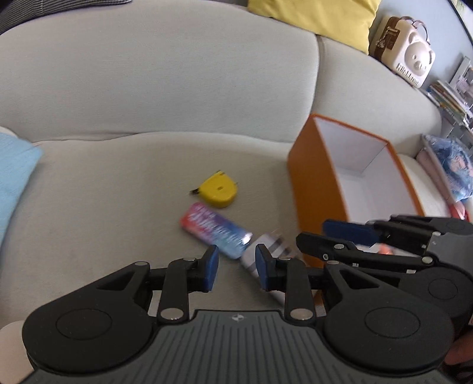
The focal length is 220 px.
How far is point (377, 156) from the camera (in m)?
0.414
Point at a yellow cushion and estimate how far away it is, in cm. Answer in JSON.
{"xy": [319, 21], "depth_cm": 38.5}
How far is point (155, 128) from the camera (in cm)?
40.0
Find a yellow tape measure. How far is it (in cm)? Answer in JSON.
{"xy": [218, 189], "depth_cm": 31.4}
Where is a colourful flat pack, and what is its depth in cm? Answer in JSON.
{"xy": [213, 226], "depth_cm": 28.1}
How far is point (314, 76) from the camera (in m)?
0.446
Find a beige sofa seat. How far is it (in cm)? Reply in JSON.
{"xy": [118, 189], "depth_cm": 29.5}
